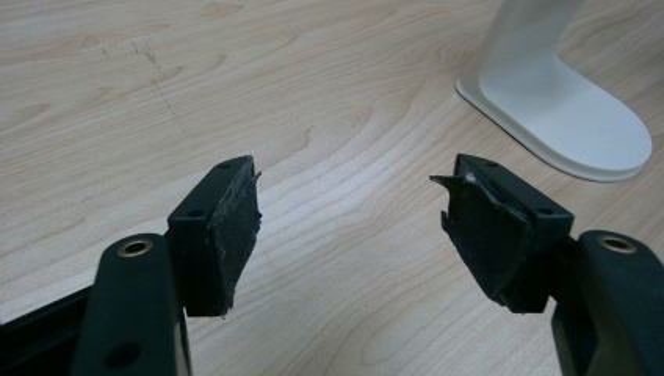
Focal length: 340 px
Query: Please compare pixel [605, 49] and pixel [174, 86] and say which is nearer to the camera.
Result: Pixel [174, 86]
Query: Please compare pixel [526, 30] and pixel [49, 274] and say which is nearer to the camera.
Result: Pixel [49, 274]
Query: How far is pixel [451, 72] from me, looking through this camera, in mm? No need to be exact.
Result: 283 mm
